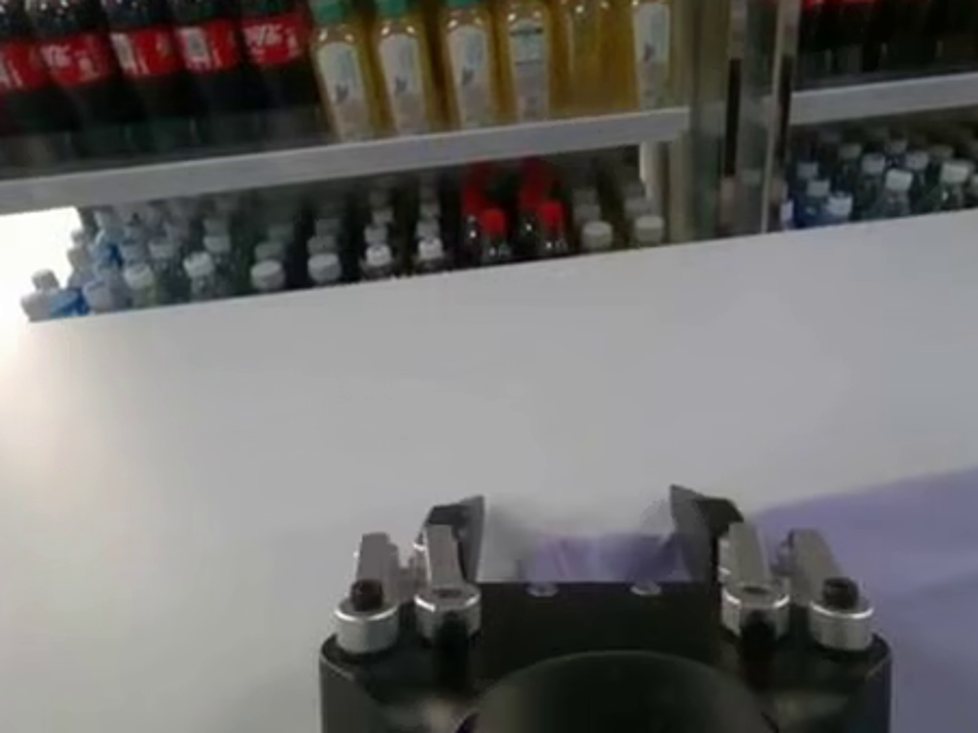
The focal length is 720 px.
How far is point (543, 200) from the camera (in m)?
0.95
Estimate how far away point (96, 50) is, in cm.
77.1
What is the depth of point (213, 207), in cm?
104.9
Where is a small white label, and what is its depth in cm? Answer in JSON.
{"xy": [653, 14], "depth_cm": 81.9}
